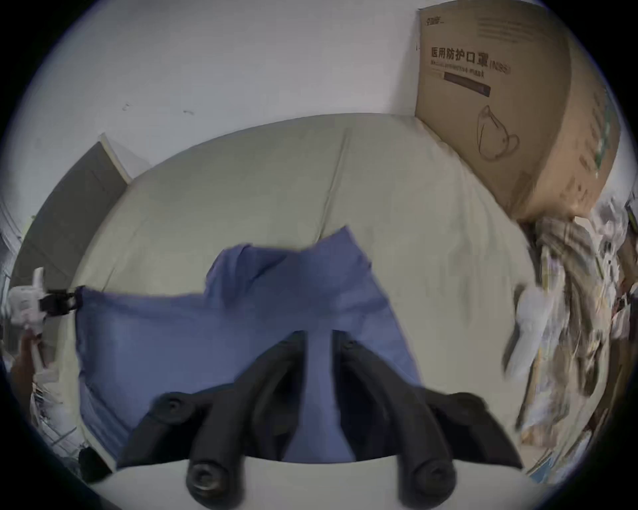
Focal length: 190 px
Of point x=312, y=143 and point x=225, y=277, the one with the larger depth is point x=312, y=143.
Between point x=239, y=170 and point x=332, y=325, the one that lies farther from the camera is point x=239, y=170.
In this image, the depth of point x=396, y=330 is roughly 179 mm.
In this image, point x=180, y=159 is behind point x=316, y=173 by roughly 221 mm.
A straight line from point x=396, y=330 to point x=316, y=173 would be 293 mm long.
